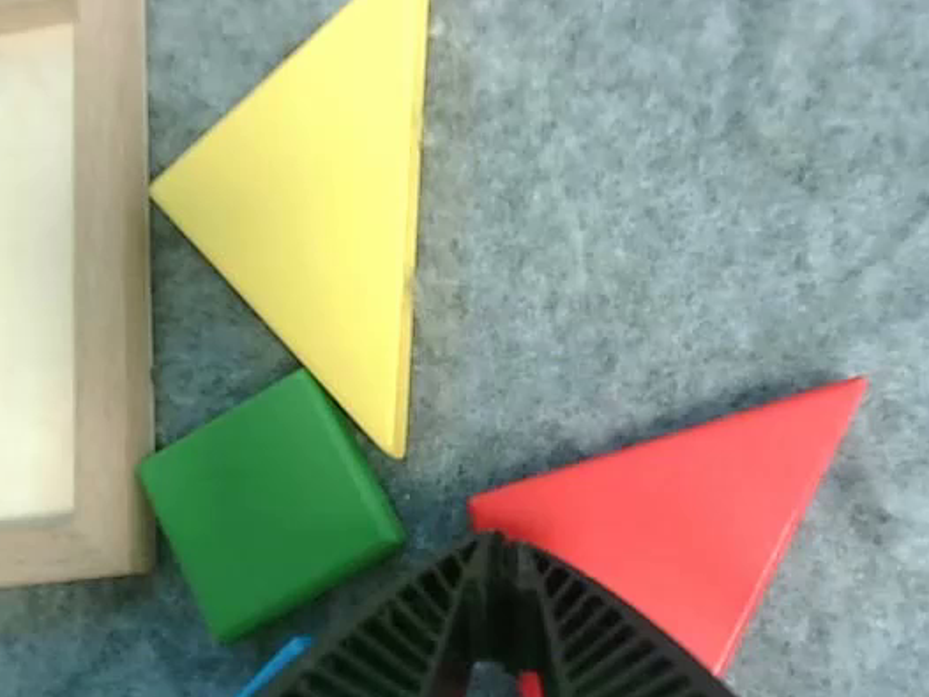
distance camera the red triangle seen at (696, 503)
[m] Answer in a sentence. From the viewpoint of this photo, the red triangle seen at (696, 503) is 0.127 metres away.
Measure the width of the green square from the image. [m] Answer in a sentence. The physical width of the green square comes out to 0.035 metres.
Range to the yellow triangle seen at (317, 203)? [m] Answer in a sentence. The yellow triangle seen at (317, 203) is at a depth of 0.142 metres.
From where this photo was taken, how far away is the green square? [m] Answer in a sentence. The image puts the green square at a depth of 0.135 metres.
